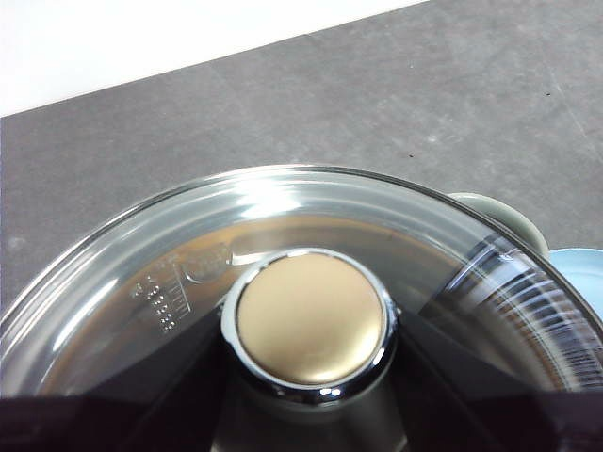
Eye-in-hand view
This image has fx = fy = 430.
Could you estimate how far the surface at 187,379 is from the camera?
A. 2 inches
B. 1 inch
C. 3 inches
D. 7 inches
C. 3 inches
Could you estimate how far the surface at 185,258 is from the camera?
A. 27 inches
B. 52 inches
C. 7 inches
D. 14 inches
C. 7 inches
Could you estimate how far the surface at 286,56 is from the camera?
A. 23 inches
B. 11 inches
A. 23 inches
Could you estimate how far the surface at 203,297 is from the camera?
A. 5 inches
B. 10 inches
C. 7 inches
C. 7 inches
Could you estimate how far the surface at 257,297 is from the camera?
A. 9 inches
B. 2 inches
C. 4 inches
D. 1 inch
C. 4 inches
Could you estimate how far the surface at 559,241 is from the camera?
A. 15 inches
B. 10 inches
A. 15 inches
I want to know how far the surface at 559,241 is from the surface at 257,297.
A. 14 inches
B. 10 inches
C. 7 inches
A. 14 inches
